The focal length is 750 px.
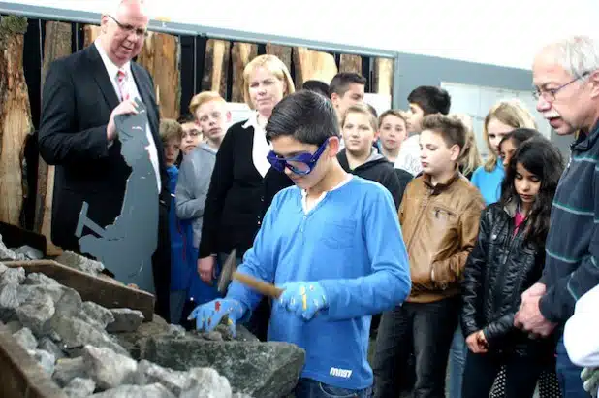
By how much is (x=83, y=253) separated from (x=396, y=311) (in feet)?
5.06

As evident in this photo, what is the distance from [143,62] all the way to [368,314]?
13.2 ft

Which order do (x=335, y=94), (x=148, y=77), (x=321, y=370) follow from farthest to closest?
(x=335, y=94) → (x=148, y=77) → (x=321, y=370)

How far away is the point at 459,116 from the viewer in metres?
4.26

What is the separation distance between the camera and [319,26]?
7738 millimetres

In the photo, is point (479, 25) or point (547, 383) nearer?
point (547, 383)

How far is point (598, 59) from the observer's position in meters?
2.36

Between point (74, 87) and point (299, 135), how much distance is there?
1663mm

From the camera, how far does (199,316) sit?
93.4 inches

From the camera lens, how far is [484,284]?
3373mm

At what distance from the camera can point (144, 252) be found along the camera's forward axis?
3.55 metres

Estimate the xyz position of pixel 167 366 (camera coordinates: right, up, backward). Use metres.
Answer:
(-0.36, -0.45, -2.02)

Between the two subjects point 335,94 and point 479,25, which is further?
point 479,25

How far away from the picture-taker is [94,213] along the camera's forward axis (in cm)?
355

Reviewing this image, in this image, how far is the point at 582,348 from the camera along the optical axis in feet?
5.38

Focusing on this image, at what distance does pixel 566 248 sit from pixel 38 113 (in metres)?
3.95

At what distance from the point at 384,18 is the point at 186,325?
477cm

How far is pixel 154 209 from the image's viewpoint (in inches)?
141

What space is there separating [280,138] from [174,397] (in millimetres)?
1035

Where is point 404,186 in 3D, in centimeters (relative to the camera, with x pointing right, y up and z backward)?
(66, 8, -471)

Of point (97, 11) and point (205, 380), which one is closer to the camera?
point (205, 380)

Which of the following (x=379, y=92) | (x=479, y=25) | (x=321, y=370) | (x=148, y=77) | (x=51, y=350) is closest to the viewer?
(x=51, y=350)

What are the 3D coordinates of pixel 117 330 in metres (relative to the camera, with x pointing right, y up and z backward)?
(-0.59, -0.42, -2.41)
